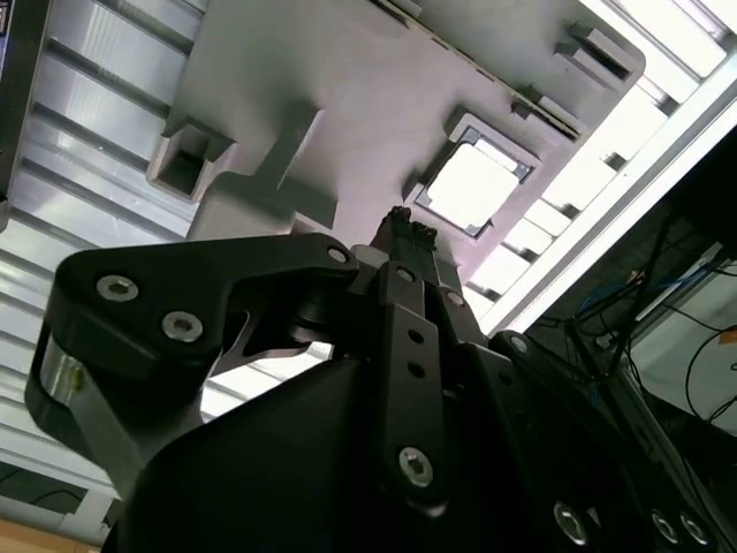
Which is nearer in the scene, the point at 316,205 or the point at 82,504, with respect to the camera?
the point at 316,205

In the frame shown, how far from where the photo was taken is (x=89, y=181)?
294 mm

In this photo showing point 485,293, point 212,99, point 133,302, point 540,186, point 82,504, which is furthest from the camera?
point 82,504

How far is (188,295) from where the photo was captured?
0.264 feet

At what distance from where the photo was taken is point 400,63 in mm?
248

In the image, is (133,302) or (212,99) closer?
(133,302)

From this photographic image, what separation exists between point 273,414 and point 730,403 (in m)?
1.737

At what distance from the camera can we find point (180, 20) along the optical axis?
0.244m

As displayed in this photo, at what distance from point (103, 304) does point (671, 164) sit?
32.2 centimetres

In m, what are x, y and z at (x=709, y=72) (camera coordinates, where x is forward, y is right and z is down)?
(0.254, 0.193, -0.114)

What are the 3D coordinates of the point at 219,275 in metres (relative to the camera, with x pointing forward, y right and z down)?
(0.089, -0.028, 0.000)

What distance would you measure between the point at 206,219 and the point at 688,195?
1.307m

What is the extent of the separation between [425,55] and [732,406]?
64.47 inches

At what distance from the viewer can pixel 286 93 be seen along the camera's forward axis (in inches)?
10.14

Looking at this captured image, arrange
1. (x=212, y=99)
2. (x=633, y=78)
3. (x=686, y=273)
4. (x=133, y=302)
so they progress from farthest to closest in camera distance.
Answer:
(x=686, y=273) → (x=212, y=99) → (x=633, y=78) → (x=133, y=302)

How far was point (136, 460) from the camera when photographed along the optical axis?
0.208 ft

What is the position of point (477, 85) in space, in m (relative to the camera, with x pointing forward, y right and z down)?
(0.254, 0.062, -0.105)

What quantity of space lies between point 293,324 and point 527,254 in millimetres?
249

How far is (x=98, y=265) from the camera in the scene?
0.077 metres

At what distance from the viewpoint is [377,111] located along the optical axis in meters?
0.262

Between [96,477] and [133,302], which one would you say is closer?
[133,302]

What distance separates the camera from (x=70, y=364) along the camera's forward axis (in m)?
0.073

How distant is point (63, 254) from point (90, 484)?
28.2 centimetres
